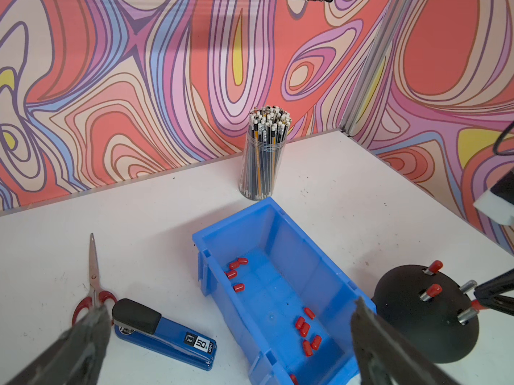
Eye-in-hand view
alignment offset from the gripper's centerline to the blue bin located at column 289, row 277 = 110 millimetres to the right, 247 millimetres down
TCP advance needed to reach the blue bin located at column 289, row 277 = 248 millimetres
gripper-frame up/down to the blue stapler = 215 millimetres down
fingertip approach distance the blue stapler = 137 millimetres
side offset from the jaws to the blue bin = 110 millimetres to the right
